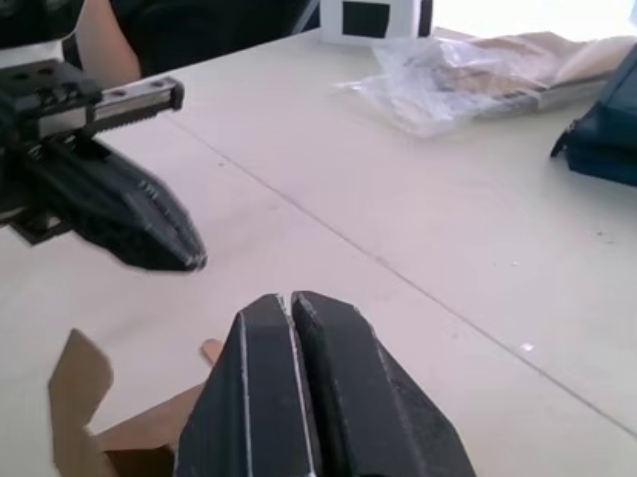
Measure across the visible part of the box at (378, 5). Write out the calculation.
True size ≈ 11.9 cm
Endpoints: (320, 2), (433, 9)
Size in the image = √((433 − 320)² + (9 − 2)²) = 113 px
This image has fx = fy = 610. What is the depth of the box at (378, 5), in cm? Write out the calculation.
Distance from the camera = focal length × true size ÷ size in the image = 610 × 11.9 ÷ 113 = 64.2 cm
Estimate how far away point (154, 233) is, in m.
0.19
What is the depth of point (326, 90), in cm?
58.9
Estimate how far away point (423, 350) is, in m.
0.31
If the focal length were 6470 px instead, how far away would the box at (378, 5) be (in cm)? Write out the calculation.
Distance from the camera = focal length × true size ÷ size in the image = 6470 × 11.9 ÷ 113 = 681.4 cm
